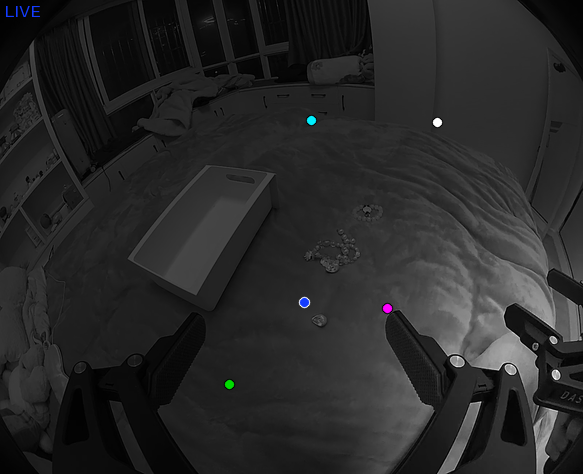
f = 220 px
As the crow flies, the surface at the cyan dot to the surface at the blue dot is 0.828 m.
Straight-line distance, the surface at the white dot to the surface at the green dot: 1.607 m.
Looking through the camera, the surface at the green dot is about 0.301 m away.
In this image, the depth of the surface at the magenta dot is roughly 0.333 m.
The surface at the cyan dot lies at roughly 0.867 m from the camera.
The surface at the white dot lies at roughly 1.025 m from the camera.
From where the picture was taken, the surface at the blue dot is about 0.376 m away.
